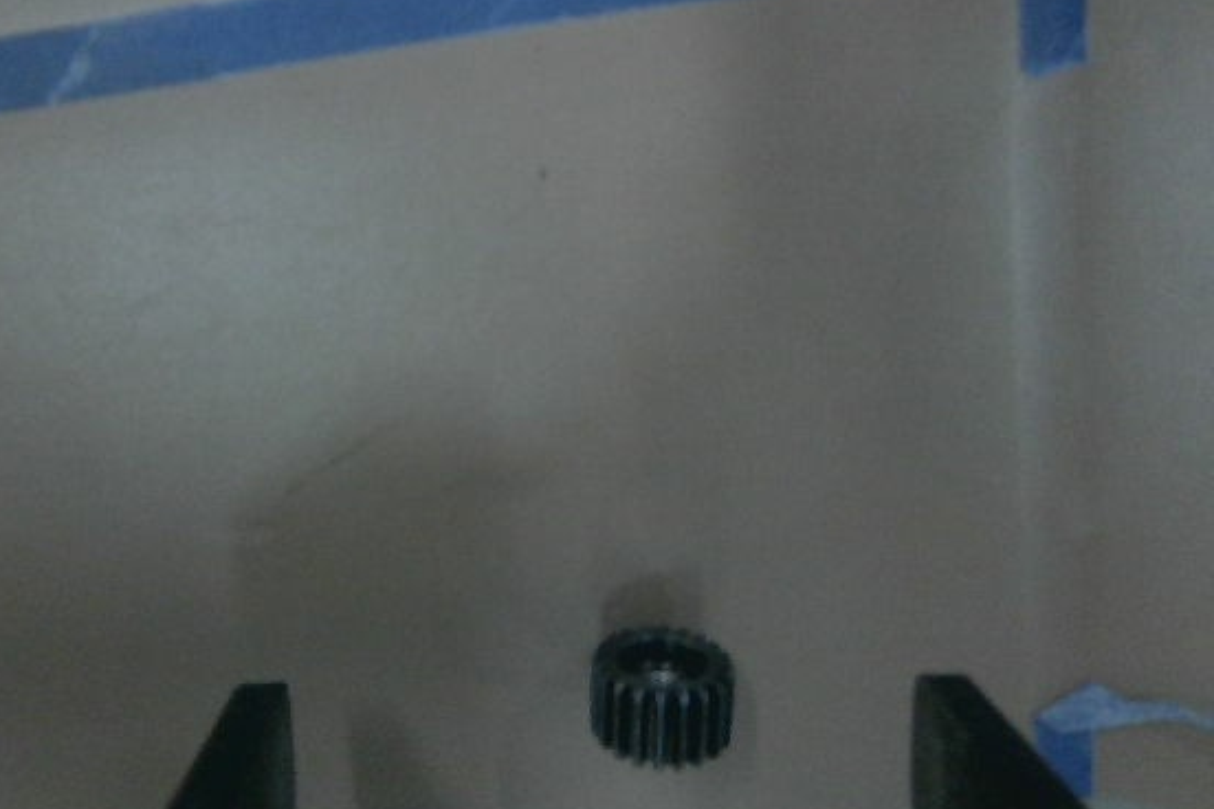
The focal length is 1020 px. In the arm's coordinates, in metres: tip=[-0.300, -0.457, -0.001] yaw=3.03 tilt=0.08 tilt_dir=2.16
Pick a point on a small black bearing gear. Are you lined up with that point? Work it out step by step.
Small black bearing gear: at (665, 682)
Where the gripper would land: (595, 701)
Error right in the image ≈ 0.009 m
Error up in the image ≈ 0.005 m
Image right, in the arm's axes = (cos(yaw), sin(yaw)) = (cos(3.03), sin(3.03)) = (-0.994, 0.111)
Image up, in the arm's axes = (-sin(yaw), cos(yaw)) = (-0.111, -0.994)
Move = error right × image right + error up × image up = 0.009 × (-0.994, 0.111) + 0.005 × (-0.111, -0.994) = (-0.010, -0.004) m
New position = tip + move = (-0.300, -0.457) + (-0.010, -0.004) = (-0.310, -0.461) m
Distance to move = √((-0.010)² + (-0.004)²) = 0.011 m
Lined up (within 0.02 m)? 0.011 < 0.02, so yes
